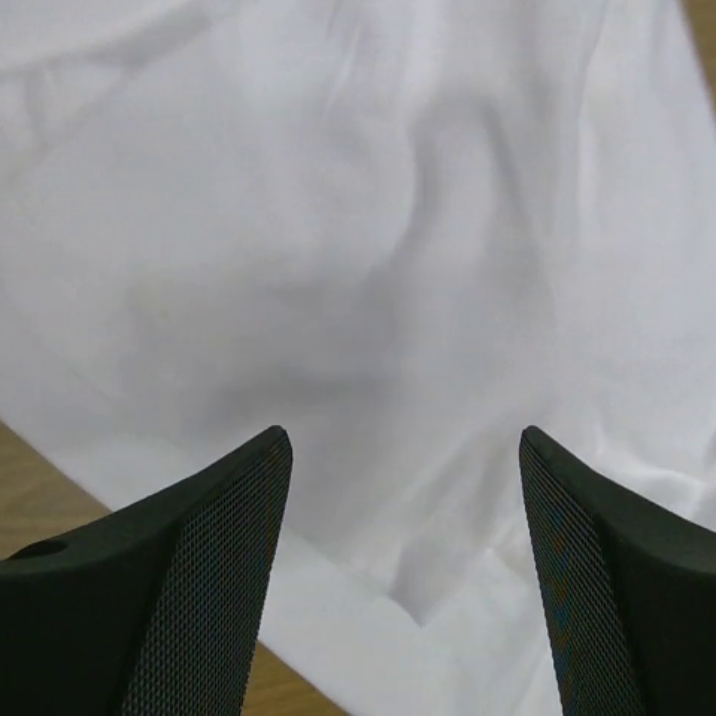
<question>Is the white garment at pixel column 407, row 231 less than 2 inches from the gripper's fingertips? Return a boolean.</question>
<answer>false</answer>
